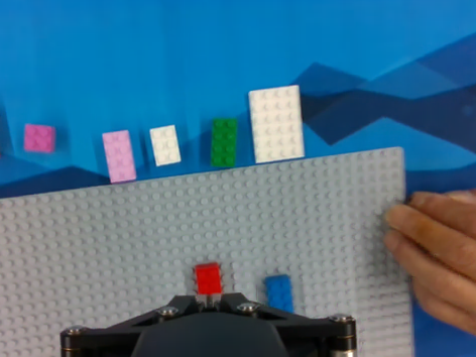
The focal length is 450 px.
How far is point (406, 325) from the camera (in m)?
0.332
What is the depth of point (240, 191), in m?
0.314
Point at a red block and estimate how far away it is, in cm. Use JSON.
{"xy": [207, 271], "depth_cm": 31.1}
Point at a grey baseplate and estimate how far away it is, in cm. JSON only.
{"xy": [14, 267], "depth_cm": 31.3}
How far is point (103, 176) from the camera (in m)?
0.308
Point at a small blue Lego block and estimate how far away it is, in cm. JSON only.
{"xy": [276, 282], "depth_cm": 31.3}
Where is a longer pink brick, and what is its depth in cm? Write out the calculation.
Position in the image: (118, 146)
Edge pixels: (115, 132), (123, 181)
Span in pixels = √((123 − 115)² + (181 − 132)²) = 50 px
True span ≈ 3.2 cm
Depth = focal length × true span ÷ span in pixels = 450 × 3.2 ÷ 50 = 28.8 cm
